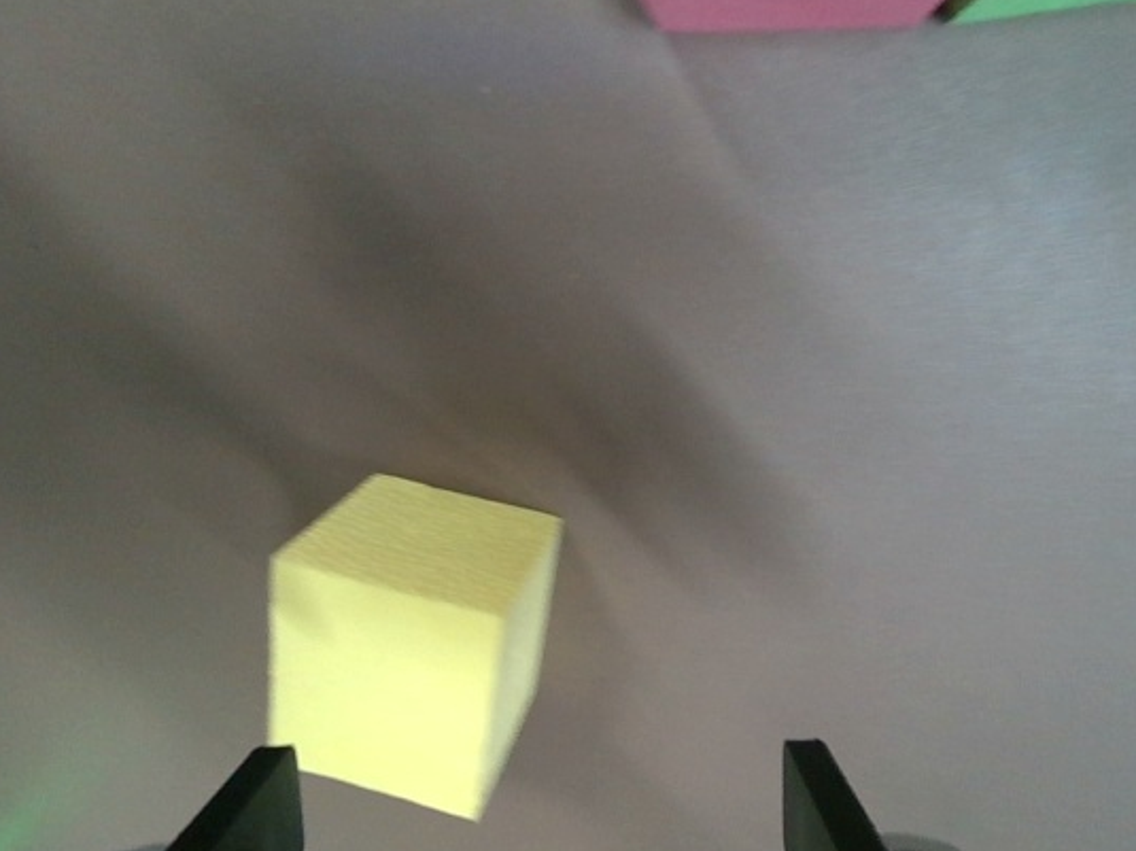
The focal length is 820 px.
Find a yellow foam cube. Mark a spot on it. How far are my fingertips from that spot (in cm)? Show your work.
Where the fingertips would meet: pixel (543, 752), depth ~ 16.4 cm
Yellow foam cube: pixel (410, 597), depth ~ 19.4 cm
Forward = object depth - fingertip depth = 19.4 - 16.4 = 3.0 cm
Right of the fingertips ~ -3.3 cm
Down from the fingertips ~ -2.6 cm
Distance = sqrt(forward**2 + right**2 + down**2) = sqrt(3.0**2 + (-3.3)**2 + (-2.6)**2) = 5.2 cm
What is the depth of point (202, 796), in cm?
30.6
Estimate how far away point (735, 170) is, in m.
0.204
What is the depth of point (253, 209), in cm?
23.1
